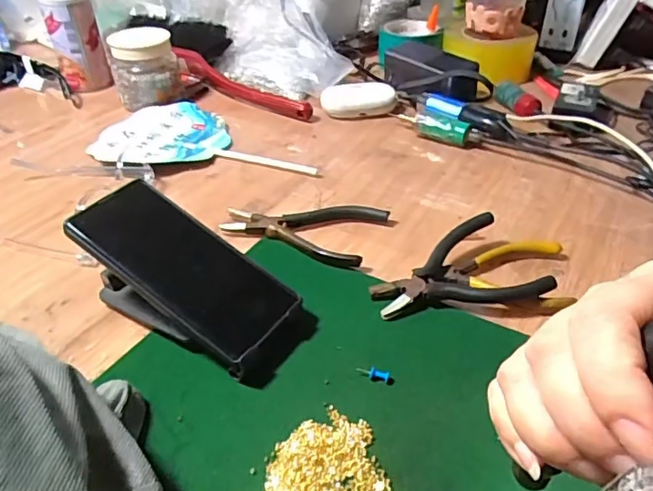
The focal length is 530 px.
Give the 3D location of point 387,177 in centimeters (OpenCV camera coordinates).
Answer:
(6.2, -6.9, 54.9)

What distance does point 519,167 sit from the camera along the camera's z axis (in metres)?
0.566

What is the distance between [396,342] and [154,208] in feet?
0.675

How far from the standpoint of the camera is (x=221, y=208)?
0.528m

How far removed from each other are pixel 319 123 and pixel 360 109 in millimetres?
53

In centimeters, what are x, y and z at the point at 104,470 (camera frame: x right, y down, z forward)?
(-11.3, 11.4, 26.2)

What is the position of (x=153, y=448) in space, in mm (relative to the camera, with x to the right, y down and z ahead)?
(-106, 124, 318)

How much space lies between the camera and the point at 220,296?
1.209 ft

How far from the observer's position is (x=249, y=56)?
2.429 ft

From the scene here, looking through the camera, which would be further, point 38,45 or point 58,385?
point 38,45

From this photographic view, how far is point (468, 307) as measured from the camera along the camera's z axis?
1.312 ft

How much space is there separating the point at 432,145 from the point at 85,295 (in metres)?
0.395

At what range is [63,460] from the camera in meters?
0.212

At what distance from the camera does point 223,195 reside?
540 millimetres

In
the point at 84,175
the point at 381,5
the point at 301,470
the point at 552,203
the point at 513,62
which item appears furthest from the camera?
the point at 381,5

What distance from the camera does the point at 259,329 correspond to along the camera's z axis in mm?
361

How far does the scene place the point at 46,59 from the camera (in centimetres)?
92.5

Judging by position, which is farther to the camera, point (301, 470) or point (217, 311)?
point (217, 311)

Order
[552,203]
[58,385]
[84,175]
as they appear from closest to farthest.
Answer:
[58,385] < [552,203] < [84,175]

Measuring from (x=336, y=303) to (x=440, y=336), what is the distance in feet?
0.267

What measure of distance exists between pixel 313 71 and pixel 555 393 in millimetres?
585

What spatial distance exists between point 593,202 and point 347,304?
10.86 inches

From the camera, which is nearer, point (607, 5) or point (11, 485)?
point (11, 485)
